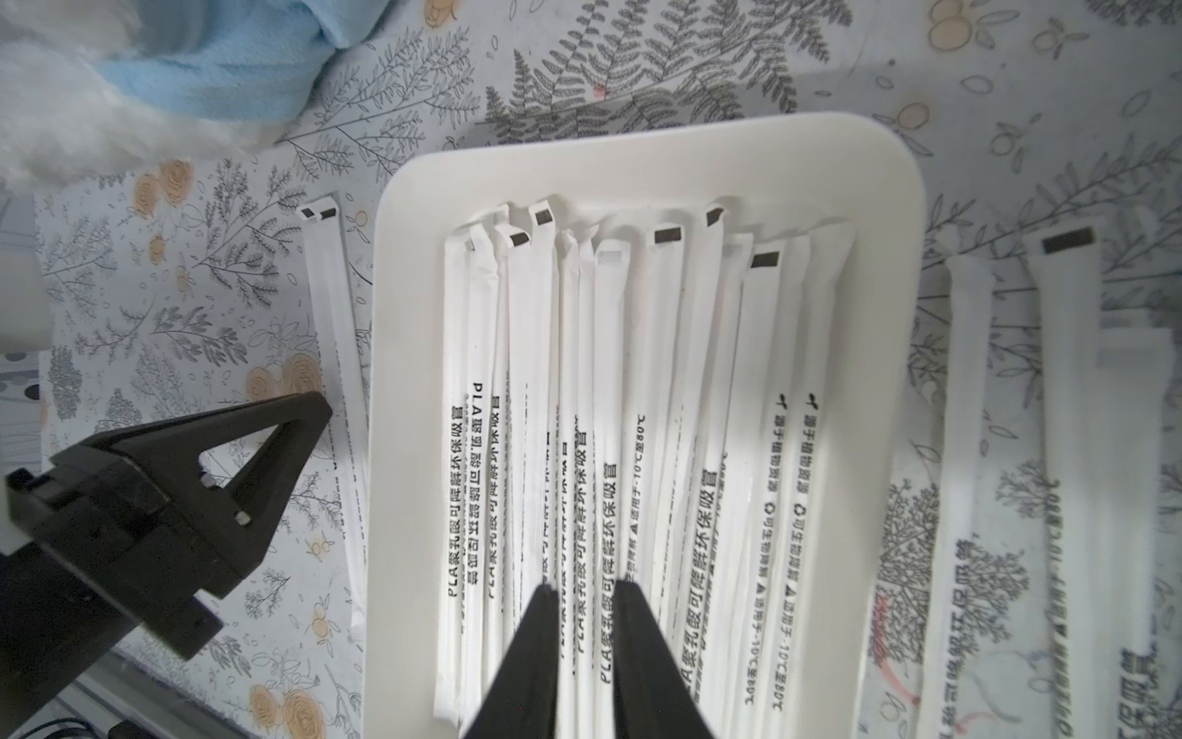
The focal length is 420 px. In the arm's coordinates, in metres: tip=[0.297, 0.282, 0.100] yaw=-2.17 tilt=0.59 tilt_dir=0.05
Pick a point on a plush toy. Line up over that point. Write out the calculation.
Plush toy: pixel (133, 83)
Going straight down, the gripper lands at: (658, 504)
Offset right in the image ≈ -0.208 m
Offset up in the image ≈ 0.162 m
Image right, in the arm's axes = (cos(yaw), sin(yaw)) = (cos(-2.17), sin(-2.17)) = (-0.564, -0.826)
Image up, in the arm's axes = (-sin(yaw), cos(yaw)) = (0.826, -0.564)
Move = offset right × image right + offset up × image up = -0.208 × (-0.564, -0.826) + 0.162 × (0.826, -0.564) = (0.251, 0.080) m
Target = tip + move = (0.297, 0.282) + (0.251, 0.080) = (0.548, 0.362) m
Distance to move = √(0.251² + 0.080²) = 0.263 m
Lined up already (within 0.02 m)? 0.263 ≥ 0.02, so no
